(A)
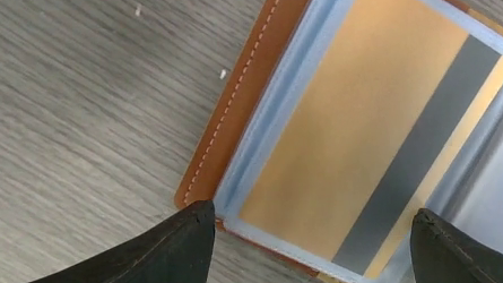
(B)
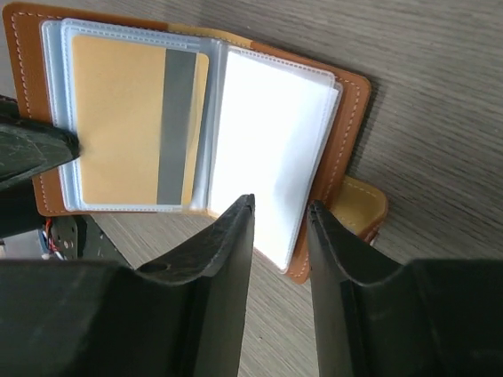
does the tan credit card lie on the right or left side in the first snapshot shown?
right
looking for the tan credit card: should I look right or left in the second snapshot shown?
left
